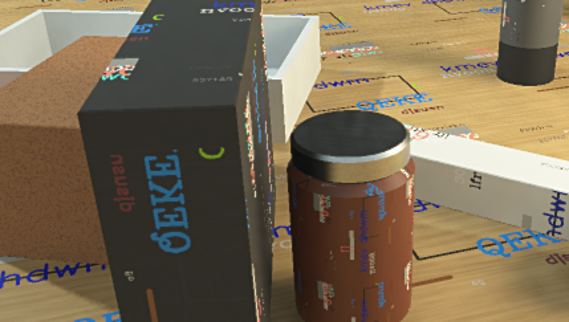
- Depth order question: does the jar at (352, 221) come after the box at (500, 182) going away from the camera?
= No
- Depth order question: does point (305, 48) come after point (149, 129) going away from the camera?
= Yes
- Depth order question: does point (321, 121) come after point (482, 48) going away from the camera?
= No
- Depth order question: does point (76, 97) come after point (187, 273) going away from the camera?
= Yes
